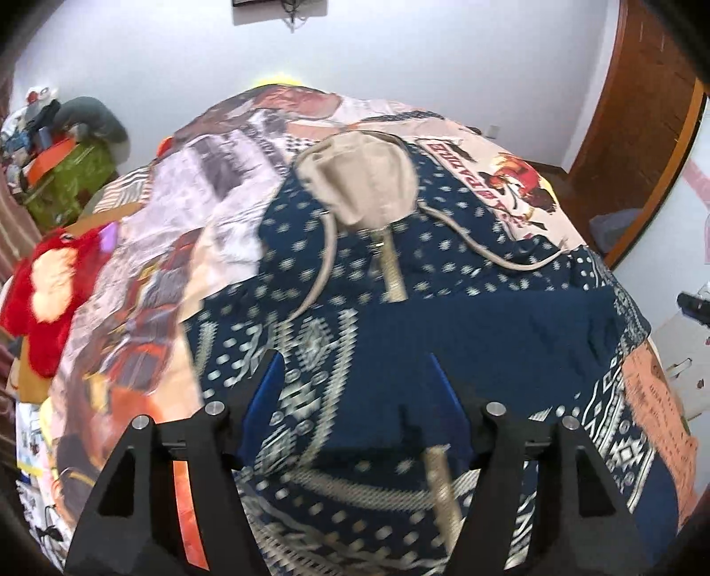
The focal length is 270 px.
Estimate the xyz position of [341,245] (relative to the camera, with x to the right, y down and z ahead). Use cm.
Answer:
(-1.4, -3.8, 26.5)

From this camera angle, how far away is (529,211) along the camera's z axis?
1.177 feet

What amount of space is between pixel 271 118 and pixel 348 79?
2.976 feet

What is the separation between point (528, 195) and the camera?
0.376 m

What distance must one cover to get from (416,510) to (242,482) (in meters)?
0.152

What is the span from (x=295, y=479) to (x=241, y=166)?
1.478ft

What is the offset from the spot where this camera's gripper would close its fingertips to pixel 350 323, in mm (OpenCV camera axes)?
(-4, 2, 124)

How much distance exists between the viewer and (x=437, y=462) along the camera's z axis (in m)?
0.169

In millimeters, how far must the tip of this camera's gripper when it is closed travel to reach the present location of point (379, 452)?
108

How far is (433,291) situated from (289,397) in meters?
0.171

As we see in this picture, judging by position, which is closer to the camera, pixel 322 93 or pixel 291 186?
pixel 291 186

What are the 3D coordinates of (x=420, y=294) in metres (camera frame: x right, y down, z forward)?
(0.063, 0.010, 0.260)

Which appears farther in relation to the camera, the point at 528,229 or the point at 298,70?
the point at 298,70

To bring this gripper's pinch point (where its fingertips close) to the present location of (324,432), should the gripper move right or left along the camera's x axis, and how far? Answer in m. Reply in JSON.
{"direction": "left", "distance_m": 0.026}

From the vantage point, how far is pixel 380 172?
267 millimetres

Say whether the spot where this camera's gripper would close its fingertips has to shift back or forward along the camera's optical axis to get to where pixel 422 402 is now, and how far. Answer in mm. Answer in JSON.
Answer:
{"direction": "forward", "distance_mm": 73}

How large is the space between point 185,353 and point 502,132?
1932 millimetres

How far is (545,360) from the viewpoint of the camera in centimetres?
20.5

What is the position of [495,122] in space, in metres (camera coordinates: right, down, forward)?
(0.872, -1.015, 1.315)

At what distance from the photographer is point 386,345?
0.784ft

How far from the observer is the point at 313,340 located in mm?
254

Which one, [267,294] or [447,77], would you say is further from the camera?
[447,77]

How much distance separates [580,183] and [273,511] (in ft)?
7.918

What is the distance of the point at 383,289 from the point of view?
266 millimetres

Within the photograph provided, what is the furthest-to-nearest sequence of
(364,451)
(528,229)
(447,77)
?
(447,77) > (528,229) > (364,451)

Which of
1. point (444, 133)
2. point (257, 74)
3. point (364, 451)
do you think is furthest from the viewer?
point (257, 74)

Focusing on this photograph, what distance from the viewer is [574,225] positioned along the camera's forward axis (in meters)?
1.264
